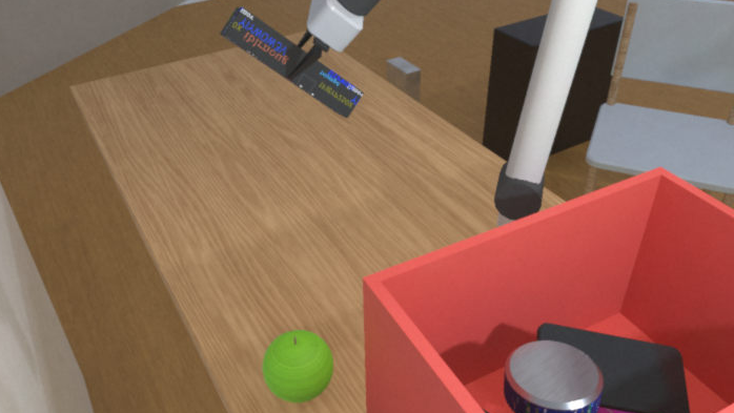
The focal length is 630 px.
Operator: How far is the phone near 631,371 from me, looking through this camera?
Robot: 0.64 m
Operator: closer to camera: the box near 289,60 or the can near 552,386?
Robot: the can
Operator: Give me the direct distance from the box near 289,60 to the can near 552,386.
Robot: 0.47 m
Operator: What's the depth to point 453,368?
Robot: 0.72 m
